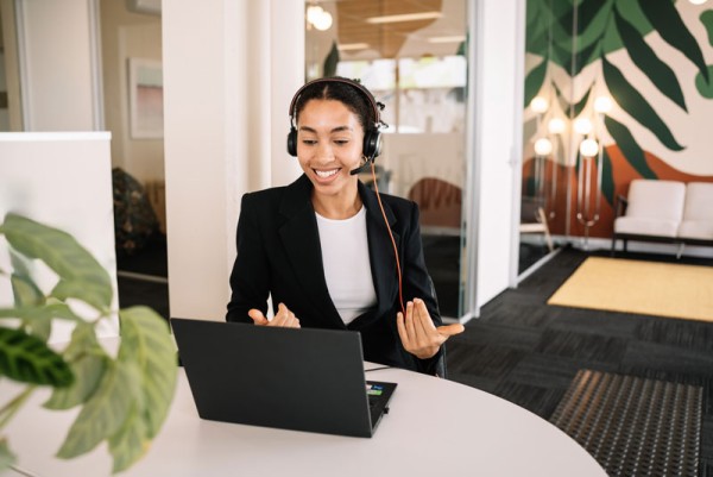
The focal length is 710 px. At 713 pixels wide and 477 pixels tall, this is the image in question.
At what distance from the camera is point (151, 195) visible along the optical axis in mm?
5668

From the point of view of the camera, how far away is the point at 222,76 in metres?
2.37

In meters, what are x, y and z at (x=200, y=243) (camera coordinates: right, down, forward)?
(-0.55, 0.02, 2.49)

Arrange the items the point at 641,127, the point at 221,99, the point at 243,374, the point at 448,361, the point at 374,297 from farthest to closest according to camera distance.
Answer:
the point at 641,127 > the point at 448,361 > the point at 221,99 > the point at 374,297 > the point at 243,374

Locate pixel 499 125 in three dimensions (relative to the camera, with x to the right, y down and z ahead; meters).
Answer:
(1.11, -0.87, 5.46)

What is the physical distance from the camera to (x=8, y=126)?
17.7 feet

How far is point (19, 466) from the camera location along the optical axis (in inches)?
44.1

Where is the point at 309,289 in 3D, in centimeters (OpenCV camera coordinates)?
(-13, 14, 192)

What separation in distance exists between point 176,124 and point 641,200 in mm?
6307

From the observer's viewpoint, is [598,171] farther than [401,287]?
Yes

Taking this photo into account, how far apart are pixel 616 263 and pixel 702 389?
3.78 m

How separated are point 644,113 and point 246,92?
6.24m

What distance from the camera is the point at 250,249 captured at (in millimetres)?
1975

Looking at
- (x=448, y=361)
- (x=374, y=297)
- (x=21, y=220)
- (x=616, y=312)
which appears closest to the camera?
(x=21, y=220)

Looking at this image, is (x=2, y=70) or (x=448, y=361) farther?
(x=2, y=70)

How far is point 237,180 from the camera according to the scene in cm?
246

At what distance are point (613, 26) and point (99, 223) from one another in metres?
7.14

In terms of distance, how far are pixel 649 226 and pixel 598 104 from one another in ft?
4.77

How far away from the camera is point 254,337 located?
1.11 metres

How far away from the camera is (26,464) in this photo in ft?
3.72

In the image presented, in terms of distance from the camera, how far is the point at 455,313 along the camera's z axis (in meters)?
4.94

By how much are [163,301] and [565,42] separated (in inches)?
198
